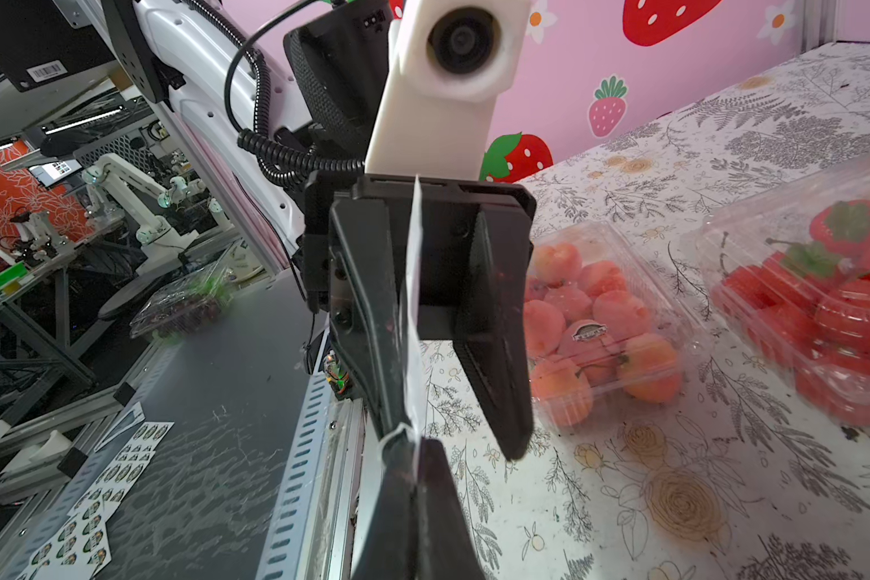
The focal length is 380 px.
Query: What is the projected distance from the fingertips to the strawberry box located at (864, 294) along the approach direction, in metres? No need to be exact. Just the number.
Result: 0.12
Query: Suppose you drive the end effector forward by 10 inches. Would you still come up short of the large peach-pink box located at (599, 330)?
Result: no
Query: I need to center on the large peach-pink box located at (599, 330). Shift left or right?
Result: right
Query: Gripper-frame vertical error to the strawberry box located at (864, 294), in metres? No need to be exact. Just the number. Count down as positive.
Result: 0.03
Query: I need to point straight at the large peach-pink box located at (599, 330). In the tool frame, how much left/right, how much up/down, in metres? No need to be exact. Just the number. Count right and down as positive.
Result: [0.14, 0.09]
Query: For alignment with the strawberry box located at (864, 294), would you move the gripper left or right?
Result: right
